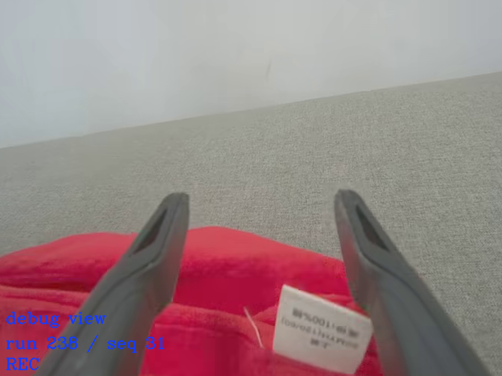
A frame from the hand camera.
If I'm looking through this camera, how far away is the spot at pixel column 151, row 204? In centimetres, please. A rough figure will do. 29cm
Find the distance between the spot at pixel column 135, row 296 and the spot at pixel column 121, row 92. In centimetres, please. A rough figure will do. 62cm
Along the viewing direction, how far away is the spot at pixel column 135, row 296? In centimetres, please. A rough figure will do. 8cm
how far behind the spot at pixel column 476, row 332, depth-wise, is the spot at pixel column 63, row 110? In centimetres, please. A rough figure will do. 53cm
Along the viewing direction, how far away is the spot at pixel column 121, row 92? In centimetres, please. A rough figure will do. 64cm
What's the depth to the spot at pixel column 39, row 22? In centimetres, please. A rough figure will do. 59cm
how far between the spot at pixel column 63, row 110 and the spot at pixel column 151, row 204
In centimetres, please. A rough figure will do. 50cm
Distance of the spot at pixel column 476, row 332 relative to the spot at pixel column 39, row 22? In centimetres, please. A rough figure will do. 70cm
